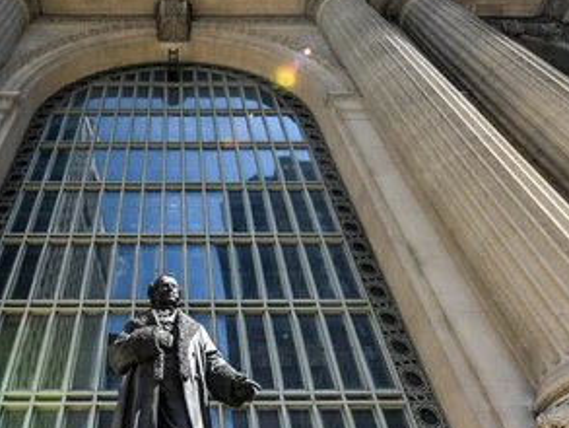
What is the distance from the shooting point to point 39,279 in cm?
758

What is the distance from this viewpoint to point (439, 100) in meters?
9.15

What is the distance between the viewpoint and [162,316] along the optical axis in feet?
13.8

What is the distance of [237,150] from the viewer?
1107 cm

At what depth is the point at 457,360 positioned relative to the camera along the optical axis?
21.8ft

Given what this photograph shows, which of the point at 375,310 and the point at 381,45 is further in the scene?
the point at 381,45

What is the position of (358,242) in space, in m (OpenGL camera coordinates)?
(1.14, -0.46, -9.21)

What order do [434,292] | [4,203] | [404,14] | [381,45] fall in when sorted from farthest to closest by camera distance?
[404,14] > [381,45] > [4,203] > [434,292]

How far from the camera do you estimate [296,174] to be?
10.6m

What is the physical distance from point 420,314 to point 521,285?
4.59 feet

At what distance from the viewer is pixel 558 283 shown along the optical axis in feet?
20.2

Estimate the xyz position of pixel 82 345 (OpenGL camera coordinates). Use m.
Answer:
(-2.72, -1.77, -6.80)

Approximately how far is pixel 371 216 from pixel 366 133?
2111 mm

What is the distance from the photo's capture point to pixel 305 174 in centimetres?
1068

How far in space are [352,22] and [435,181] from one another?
6.05 m

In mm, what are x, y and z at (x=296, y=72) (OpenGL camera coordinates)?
(199, 3381, -12953)

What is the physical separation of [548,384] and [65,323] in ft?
18.6

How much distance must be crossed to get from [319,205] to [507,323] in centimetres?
404

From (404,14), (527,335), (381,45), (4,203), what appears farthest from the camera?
(404,14)

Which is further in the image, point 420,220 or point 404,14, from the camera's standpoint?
point 404,14

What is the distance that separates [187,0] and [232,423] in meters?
11.4

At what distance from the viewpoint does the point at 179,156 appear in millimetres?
10611

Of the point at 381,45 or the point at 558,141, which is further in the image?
the point at 381,45
